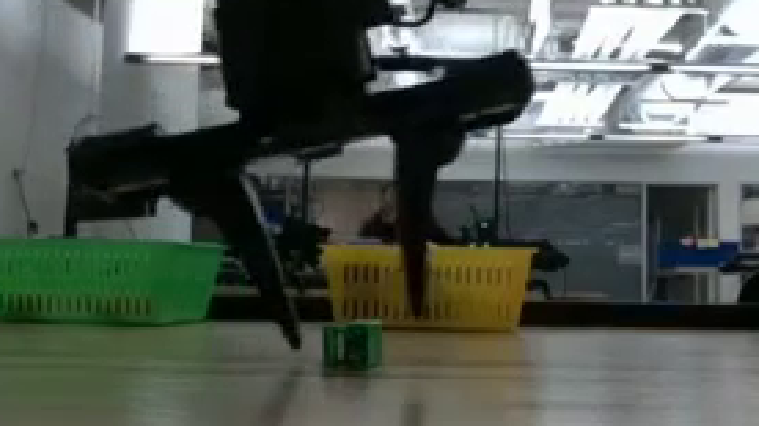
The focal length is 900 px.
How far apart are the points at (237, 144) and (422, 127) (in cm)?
7.9
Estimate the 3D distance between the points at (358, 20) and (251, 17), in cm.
3.5
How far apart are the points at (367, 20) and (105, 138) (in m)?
0.114
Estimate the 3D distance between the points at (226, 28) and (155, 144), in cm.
6.8
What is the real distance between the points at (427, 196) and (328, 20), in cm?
9.0
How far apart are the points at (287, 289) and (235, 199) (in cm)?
4.1
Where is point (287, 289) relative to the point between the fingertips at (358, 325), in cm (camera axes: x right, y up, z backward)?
-2.8, 1.5, 0.8
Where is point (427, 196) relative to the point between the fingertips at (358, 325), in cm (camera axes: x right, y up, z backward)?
2.8, 5.2, 0.3
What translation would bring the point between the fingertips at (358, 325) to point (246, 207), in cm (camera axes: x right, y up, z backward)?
-4.3, 4.8, 1.3
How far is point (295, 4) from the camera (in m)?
0.298
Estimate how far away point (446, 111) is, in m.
0.372
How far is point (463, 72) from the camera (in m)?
0.353
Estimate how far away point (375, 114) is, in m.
0.374
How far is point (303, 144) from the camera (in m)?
0.373
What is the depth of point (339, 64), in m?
0.304
